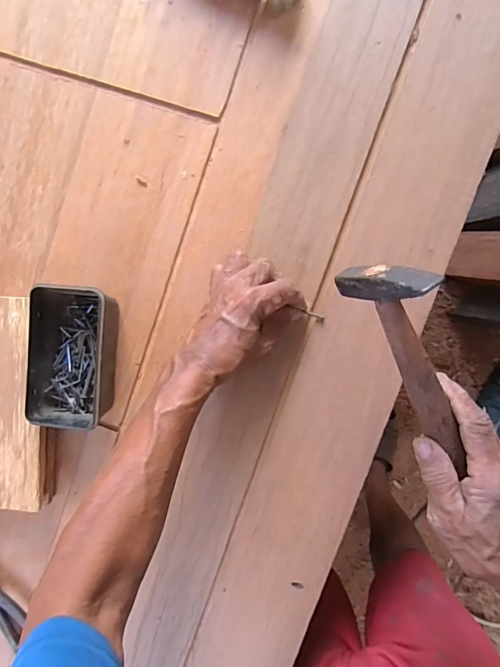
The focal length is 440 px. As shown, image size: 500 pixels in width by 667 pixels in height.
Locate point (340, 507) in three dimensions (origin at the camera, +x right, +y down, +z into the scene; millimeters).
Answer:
(95, 186, 468)

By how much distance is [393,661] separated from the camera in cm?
54.5

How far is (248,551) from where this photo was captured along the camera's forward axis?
478 mm

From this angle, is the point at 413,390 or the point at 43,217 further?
the point at 43,217

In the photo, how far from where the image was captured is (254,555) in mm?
477

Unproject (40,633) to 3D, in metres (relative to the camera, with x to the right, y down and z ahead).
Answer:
(-0.143, 0.205, 0.286)

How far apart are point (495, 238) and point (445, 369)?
316mm

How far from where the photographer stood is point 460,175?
0.440 metres

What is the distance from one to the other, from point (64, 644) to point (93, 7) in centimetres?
58.7

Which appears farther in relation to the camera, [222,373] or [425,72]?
[425,72]

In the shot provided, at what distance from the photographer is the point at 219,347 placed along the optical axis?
0.400m

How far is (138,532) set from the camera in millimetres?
346

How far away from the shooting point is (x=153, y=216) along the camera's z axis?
475mm

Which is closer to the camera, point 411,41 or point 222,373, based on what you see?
point 222,373

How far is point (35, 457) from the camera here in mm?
460

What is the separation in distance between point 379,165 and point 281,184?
3.86 inches

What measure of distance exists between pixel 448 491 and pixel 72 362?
0.379 metres

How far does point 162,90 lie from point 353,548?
113.8cm

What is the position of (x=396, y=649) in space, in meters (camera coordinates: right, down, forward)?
(0.186, 0.405, 0.560)

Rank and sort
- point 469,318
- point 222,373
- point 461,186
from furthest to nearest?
point 469,318 → point 461,186 → point 222,373

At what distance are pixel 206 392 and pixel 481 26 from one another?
0.436 metres

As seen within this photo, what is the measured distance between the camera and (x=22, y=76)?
0.474 metres

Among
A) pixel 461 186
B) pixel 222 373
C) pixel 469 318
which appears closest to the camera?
pixel 222 373
